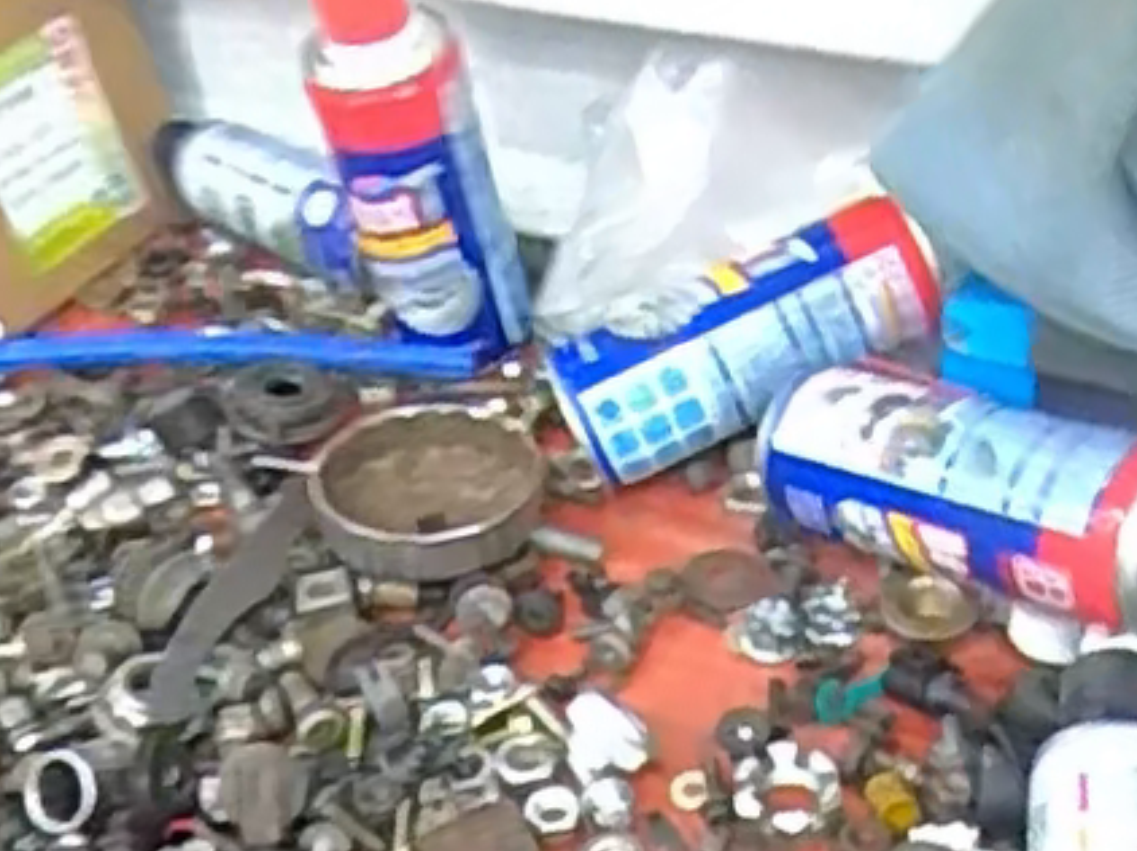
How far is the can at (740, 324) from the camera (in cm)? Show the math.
Endpoints: (566, 424), (932, 250)
Actual size ≈ 16.6 cm
Size in pixels = √((932 − 566)² + (424 − 250)²) = 405 px
Focal length ≈ 1670 px
Depth = focal length × actual size ÷ size in pixels = 1670 × 16.6 ÷ 405 = 68.4 cm
